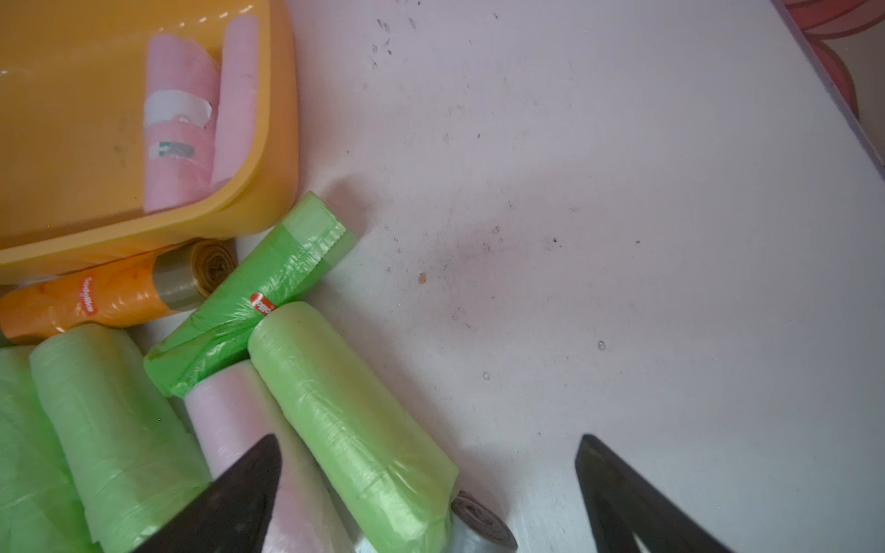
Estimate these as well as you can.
(1) To turn away from the pink plastic roll at (235, 411), should the wrist camera pan right or left?
[1] right [2] left
Solution: [1] right
(2) A tool is carried from the light green roll at (392, 473) straight over to the pink plastic roll at (235, 411). Does it head left or right in the picture?
[1] left [2] right
Solution: [1] left
